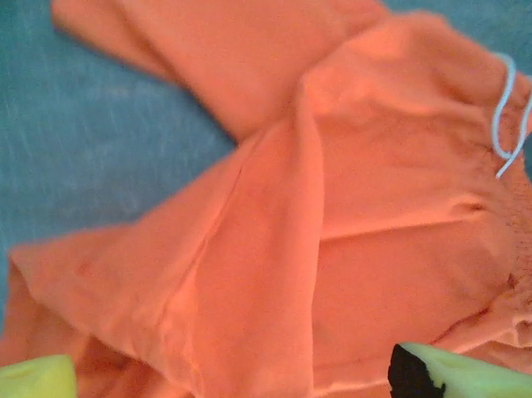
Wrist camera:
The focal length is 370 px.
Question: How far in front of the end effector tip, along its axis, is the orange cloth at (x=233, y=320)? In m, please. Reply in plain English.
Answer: Only counting the approach direction, the orange cloth at (x=233, y=320) is forward of the fingertip plane by 0.120 metres.

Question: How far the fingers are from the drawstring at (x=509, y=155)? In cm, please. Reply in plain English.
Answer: The distance separating the drawstring at (x=509, y=155) from the fingertips is 41.8 centimetres.

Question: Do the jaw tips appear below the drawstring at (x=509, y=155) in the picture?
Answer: Yes.

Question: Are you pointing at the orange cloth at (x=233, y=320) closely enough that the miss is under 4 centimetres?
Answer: no

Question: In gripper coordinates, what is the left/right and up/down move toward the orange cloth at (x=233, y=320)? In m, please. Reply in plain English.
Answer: In the end effector's frame, pointing the fingers straight at the orange cloth at (x=233, y=320) calls for a shift of 0.002 metres right and 0.086 metres down.

